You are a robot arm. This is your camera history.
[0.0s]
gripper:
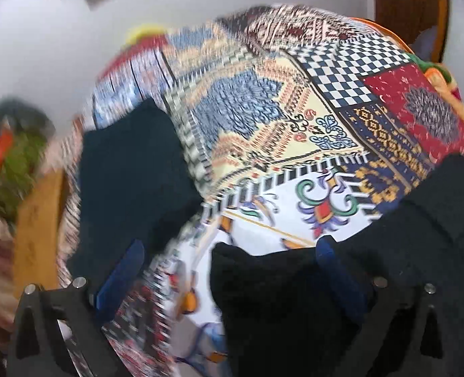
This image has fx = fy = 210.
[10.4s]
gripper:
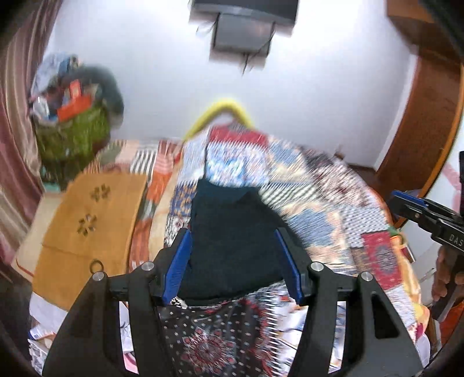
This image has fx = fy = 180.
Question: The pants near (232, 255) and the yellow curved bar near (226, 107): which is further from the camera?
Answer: the yellow curved bar

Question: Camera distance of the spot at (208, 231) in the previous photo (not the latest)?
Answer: approx. 0.154 m

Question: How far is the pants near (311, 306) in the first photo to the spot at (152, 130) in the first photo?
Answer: approx. 0.328 m

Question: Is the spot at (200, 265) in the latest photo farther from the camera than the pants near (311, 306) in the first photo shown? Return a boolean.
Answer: true

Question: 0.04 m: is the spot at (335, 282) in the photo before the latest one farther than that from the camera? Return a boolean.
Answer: true

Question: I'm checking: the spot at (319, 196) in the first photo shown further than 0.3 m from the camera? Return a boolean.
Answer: false

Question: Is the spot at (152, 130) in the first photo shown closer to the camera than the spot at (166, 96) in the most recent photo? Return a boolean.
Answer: true

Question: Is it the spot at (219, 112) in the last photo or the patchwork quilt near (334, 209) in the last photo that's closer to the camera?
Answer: the patchwork quilt near (334, 209) in the last photo

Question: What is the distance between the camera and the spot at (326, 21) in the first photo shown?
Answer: approx. 0.295 m

